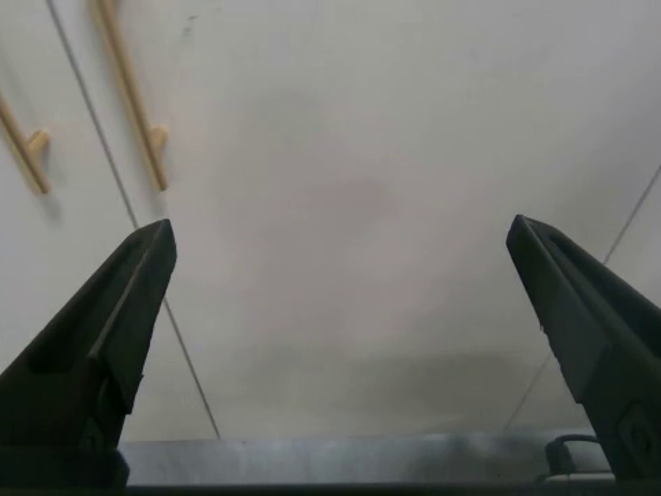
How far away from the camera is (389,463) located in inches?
28.95

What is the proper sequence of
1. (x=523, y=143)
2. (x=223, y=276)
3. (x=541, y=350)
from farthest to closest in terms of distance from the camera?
(x=541, y=350), (x=223, y=276), (x=523, y=143)

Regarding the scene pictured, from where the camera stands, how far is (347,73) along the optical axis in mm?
266

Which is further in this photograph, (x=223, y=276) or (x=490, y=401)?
(x=490, y=401)

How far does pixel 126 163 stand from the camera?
0.986 feet

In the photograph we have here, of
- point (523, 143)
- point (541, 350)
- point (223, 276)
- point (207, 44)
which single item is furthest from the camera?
point (541, 350)

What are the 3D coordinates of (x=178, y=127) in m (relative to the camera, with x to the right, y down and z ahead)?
(-0.099, -0.078, 0.284)

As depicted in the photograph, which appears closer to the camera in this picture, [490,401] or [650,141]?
[650,141]

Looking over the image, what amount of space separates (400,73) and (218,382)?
0.401m

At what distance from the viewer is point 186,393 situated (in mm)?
532

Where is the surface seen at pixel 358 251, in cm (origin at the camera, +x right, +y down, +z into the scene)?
(2.3, 0.3, 37.2)

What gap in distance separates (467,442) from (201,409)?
0.461 meters

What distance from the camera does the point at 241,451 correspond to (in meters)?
0.747

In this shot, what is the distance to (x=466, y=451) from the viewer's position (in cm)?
74.5

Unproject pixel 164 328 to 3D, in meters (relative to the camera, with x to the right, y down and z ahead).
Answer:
(-0.167, 0.081, 0.437)

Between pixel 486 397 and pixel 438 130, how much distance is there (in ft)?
1.302

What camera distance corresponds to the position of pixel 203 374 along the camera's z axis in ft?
1.640

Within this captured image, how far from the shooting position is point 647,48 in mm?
266

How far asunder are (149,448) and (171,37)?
0.712 meters

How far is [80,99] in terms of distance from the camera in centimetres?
26.7

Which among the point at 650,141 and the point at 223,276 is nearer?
the point at 650,141

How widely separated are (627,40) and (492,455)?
672 mm

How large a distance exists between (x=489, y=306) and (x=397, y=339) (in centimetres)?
9.8
